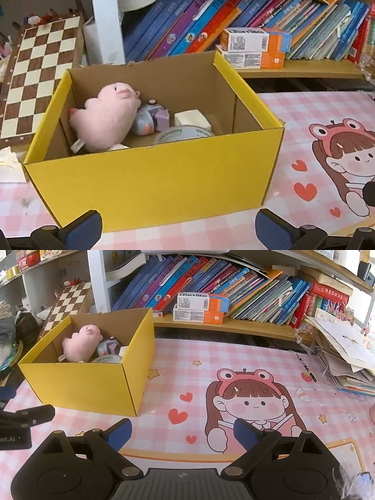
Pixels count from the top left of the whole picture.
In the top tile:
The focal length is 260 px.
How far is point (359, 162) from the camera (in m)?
0.351
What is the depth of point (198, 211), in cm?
28.1
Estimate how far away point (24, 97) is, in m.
0.375
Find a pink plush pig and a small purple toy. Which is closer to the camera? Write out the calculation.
Pink plush pig: at (105, 118), depth ≈ 33.7 cm
Small purple toy: at (149, 118), depth ≈ 38.9 cm
Compare the depths: 33.7 < 38.9
Answer: pink plush pig
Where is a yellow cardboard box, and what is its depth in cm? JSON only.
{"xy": [154, 178], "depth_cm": 23.4}
